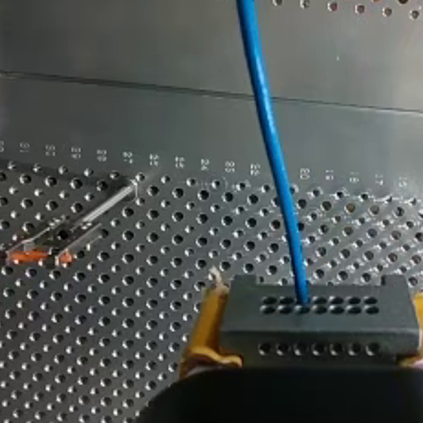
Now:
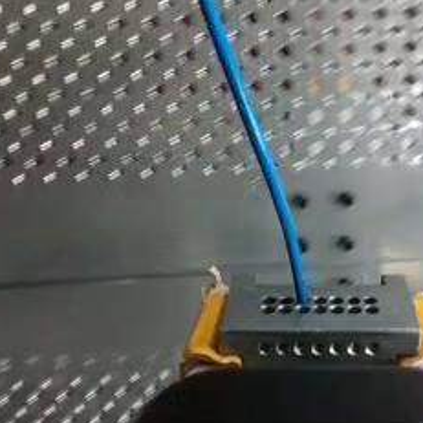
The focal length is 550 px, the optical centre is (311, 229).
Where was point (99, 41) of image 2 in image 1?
out of view
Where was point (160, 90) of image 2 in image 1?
out of view
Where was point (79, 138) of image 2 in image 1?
out of view
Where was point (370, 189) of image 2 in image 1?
out of view
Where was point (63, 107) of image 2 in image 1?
out of view
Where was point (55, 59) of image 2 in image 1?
out of view
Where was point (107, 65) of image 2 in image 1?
out of view
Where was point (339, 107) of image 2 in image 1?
out of view
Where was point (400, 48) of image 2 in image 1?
out of view
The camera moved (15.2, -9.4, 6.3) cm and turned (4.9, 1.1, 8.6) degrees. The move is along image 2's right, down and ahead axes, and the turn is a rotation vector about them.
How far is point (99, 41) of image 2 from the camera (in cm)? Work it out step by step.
In image 1: out of view, so can't triangulate
Depth ≈ 33.9 cm
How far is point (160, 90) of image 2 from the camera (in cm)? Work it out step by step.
In image 1: out of view, so can't triangulate
Depth ≈ 34.9 cm
